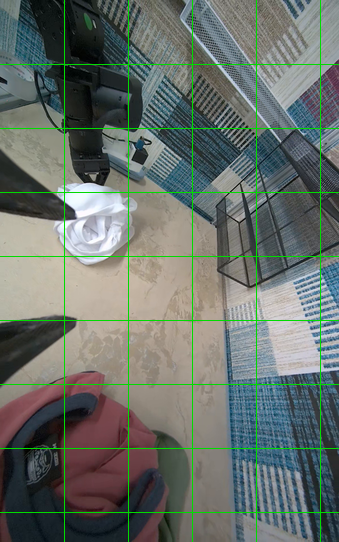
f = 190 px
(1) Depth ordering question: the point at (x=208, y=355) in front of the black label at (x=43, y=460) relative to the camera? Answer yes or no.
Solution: no
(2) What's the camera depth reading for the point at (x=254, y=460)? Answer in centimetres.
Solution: 36.1
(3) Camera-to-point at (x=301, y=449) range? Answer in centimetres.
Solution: 32.3
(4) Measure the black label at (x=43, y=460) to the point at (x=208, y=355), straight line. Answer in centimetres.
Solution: 33.9
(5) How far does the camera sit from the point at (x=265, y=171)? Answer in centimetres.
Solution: 71.1
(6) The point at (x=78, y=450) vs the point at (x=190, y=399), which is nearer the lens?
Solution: point at (x=78, y=450)
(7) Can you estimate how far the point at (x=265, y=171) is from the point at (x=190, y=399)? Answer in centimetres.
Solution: 76.5
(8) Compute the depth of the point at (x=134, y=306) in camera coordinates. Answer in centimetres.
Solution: 40.5
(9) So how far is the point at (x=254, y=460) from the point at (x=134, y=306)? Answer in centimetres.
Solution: 36.2
